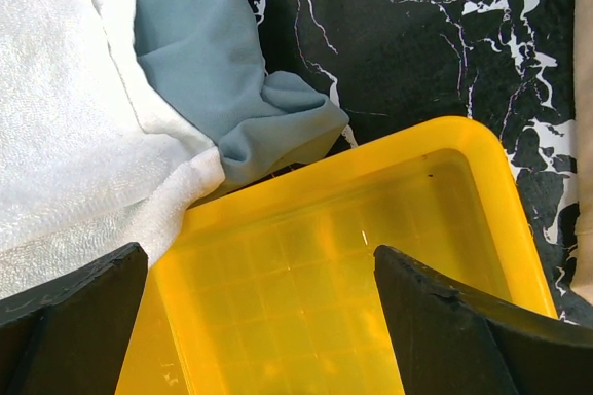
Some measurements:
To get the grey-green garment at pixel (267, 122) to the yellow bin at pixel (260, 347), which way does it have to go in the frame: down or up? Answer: down
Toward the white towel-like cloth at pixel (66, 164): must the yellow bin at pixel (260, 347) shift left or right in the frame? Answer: left
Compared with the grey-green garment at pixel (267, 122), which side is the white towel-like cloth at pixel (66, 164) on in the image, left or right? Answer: left
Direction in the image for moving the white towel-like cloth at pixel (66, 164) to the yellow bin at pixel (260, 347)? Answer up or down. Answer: down
